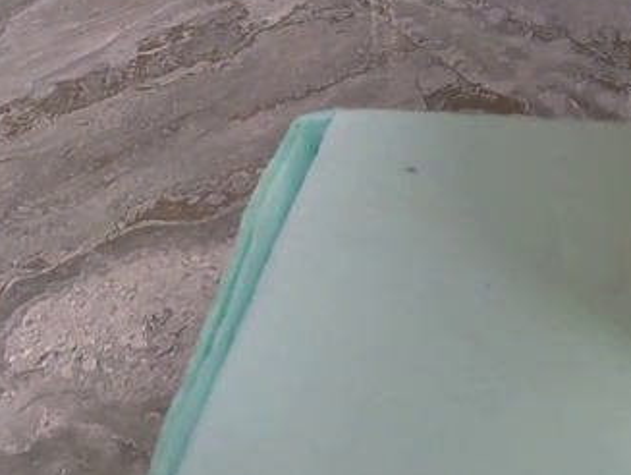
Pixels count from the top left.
What is the true 3D distance from pixel [269, 155] to pixel [238, 91]?
(A) 0.043 meters
(B) 0.010 meters
(C) 0.021 meters
(A) 0.043 meters

How far away does pixel [390, 371] sit from the point where this was shot?
(A) 0.005 meters
(B) 0.023 meters
(C) 0.011 meters
(D) 0.047 meters
(D) 0.047 meters

Depth order question: does pixel [574, 6] come after pixel [166, 338] going away from the camera?
(A) Yes
(B) No
(A) Yes

